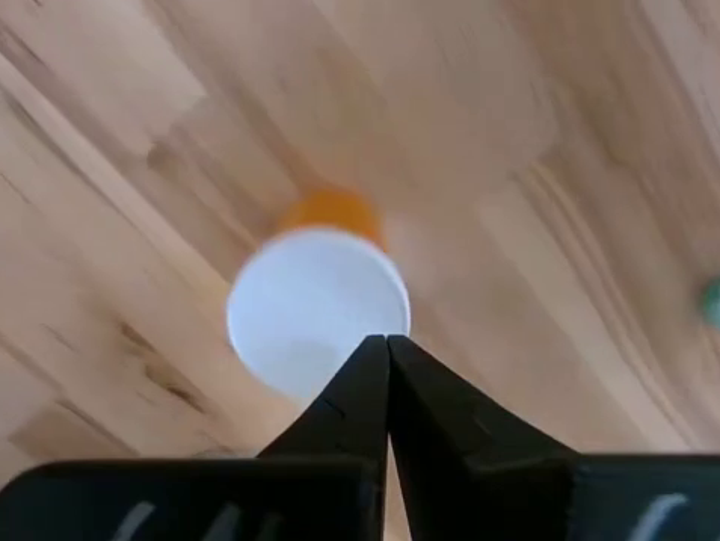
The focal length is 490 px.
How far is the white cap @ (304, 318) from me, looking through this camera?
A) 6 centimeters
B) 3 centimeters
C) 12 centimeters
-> C
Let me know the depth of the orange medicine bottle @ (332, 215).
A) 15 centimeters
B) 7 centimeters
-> A
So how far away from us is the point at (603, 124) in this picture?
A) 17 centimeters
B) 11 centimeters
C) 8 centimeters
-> A
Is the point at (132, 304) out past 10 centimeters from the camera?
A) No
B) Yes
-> B
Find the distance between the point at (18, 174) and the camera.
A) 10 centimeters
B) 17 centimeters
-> B
